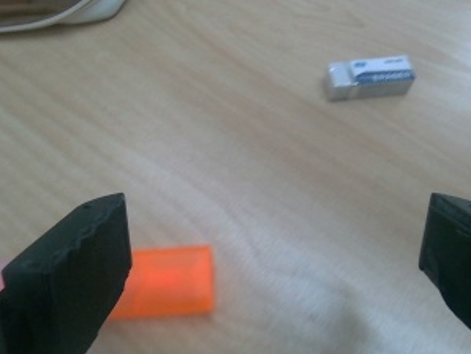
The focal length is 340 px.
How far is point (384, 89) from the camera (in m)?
0.179
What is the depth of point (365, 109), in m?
0.179
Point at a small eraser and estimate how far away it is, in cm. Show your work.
Location: (373, 76)
Edge pixels: (326, 81), (413, 74)
Size in pixels = sqrt((413 - 326)^2 + (81 - 74)^2) = 87 px
Actual size ≈ 4.4 cm
Depth = focal length * actual size / size in pixels = 340 * 4.4 / 87 = 17.2 cm
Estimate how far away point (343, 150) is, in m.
0.167
